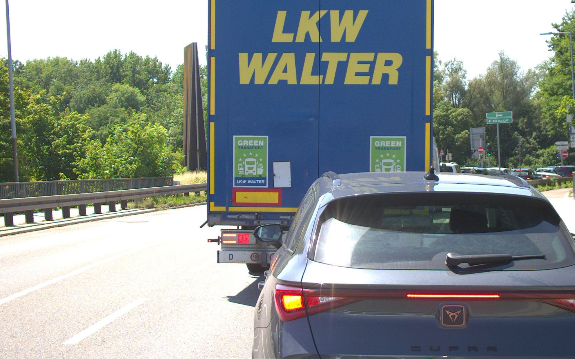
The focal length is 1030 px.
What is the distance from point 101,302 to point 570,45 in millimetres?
52728

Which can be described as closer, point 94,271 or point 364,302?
point 364,302

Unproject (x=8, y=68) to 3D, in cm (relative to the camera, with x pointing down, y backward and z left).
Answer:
(-369, -3536, 956)

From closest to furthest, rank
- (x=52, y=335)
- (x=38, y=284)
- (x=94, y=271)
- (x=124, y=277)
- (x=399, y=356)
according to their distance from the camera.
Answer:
1. (x=399, y=356)
2. (x=52, y=335)
3. (x=38, y=284)
4. (x=124, y=277)
5. (x=94, y=271)

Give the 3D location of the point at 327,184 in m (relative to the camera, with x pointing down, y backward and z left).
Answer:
(0.05, -5.97, -0.24)

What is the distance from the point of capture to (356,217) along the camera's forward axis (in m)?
4.70

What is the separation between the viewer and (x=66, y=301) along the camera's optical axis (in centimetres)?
1150

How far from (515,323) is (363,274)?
2.13 feet

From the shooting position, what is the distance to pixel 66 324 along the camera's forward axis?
9.75 m

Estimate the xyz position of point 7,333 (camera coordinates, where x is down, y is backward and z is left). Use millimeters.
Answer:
(1397, -9175, 2487)

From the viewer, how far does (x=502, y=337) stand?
4.20 metres

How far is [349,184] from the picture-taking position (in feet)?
18.0

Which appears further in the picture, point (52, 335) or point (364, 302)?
point (52, 335)

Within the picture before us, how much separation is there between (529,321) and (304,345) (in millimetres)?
956

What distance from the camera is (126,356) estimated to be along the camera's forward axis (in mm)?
8100

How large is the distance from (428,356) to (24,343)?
5.42 metres

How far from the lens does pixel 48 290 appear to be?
40.6 ft

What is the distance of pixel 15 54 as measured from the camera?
3604 centimetres

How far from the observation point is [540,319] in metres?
4.14

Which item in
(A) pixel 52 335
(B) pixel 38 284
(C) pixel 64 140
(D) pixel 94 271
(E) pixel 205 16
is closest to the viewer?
(A) pixel 52 335

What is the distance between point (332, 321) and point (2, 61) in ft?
108

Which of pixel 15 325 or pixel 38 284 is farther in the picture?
pixel 38 284

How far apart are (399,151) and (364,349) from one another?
736cm
